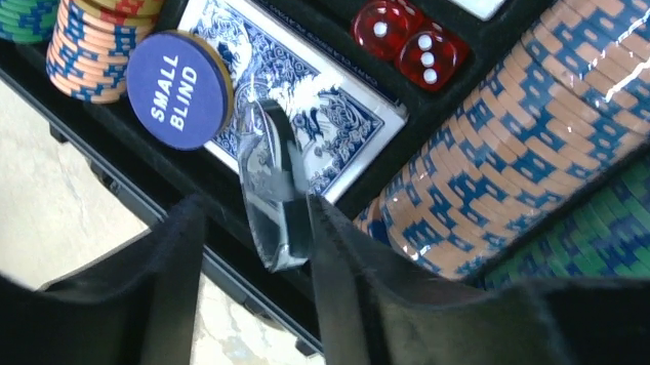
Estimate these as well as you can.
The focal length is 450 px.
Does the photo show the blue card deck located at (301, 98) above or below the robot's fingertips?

The blue card deck located at (301, 98) appears above the robot's fingertips in the photo.

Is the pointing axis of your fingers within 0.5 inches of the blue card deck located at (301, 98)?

Nope

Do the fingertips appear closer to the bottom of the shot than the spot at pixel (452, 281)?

Nope.

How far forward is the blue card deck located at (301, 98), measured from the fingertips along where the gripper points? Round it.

Close to 3 centimetres.

